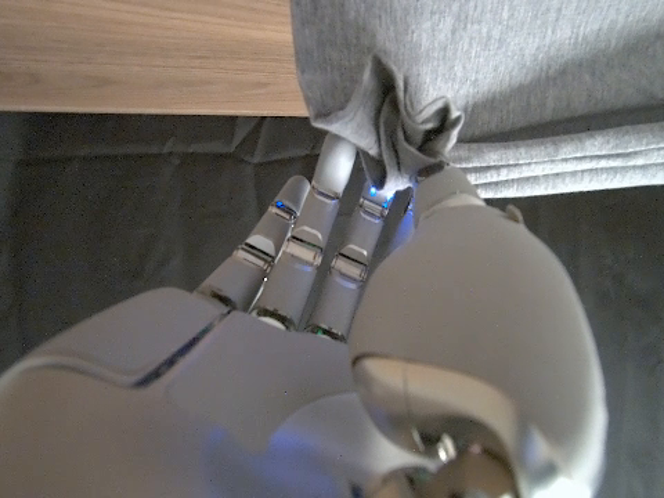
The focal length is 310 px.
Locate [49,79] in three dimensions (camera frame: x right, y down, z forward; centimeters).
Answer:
(-29.0, -16.1, 33.7)

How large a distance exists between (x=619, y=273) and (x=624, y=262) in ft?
0.079

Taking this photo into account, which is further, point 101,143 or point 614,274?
point 614,274

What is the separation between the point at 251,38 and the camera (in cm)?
28.7

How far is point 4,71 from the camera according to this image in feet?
1.050

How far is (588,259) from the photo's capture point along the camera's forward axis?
55.4cm

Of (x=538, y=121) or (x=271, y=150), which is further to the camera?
(x=271, y=150)

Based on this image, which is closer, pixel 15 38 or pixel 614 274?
pixel 15 38

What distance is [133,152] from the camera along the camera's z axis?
0.433m

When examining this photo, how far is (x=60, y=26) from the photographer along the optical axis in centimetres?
26.5

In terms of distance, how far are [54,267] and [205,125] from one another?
10.35 inches

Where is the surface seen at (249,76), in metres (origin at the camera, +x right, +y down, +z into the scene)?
(-0.090, -0.176, 0.349)

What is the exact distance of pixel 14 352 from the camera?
42.1 centimetres

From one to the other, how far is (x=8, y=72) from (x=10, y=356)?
321 millimetres

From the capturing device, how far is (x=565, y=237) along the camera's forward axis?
0.546 meters

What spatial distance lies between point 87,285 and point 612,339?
34.93 inches

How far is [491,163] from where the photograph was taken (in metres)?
0.133
